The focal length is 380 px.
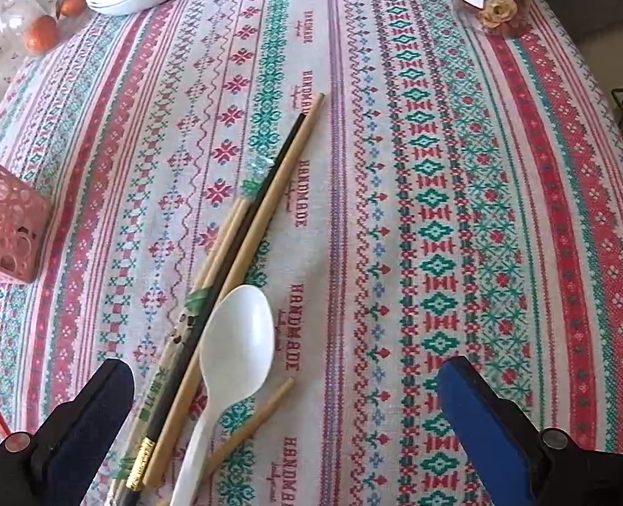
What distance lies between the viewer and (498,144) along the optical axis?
0.182m

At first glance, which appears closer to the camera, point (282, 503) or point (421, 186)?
point (282, 503)

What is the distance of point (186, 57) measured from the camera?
25.6 cm

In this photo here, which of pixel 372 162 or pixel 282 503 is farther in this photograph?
pixel 372 162

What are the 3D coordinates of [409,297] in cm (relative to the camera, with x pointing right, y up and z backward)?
(4.4, -2.0, -16.5)

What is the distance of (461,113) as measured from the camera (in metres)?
0.194

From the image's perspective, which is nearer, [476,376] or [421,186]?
[476,376]

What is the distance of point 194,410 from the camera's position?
0.165 meters

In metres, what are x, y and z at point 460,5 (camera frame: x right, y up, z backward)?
(0.107, 0.172, -0.208)

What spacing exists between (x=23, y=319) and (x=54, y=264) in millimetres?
48

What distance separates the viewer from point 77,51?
1.004ft

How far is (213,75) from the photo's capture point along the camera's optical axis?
241 mm

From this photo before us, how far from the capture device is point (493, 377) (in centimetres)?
14.4

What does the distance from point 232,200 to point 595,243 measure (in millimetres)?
194

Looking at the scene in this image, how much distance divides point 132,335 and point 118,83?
21.4cm

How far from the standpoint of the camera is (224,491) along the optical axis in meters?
0.147

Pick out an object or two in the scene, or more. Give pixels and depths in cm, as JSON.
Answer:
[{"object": "white spoon", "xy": [236, 345], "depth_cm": 16.1}]

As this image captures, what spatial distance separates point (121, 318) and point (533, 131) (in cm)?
25.5
